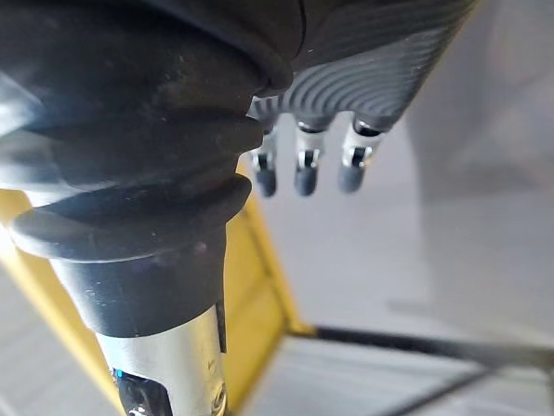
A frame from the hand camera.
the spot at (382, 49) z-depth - 7 cm
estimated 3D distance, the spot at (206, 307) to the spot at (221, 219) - 3 cm
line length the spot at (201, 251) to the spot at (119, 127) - 4 cm
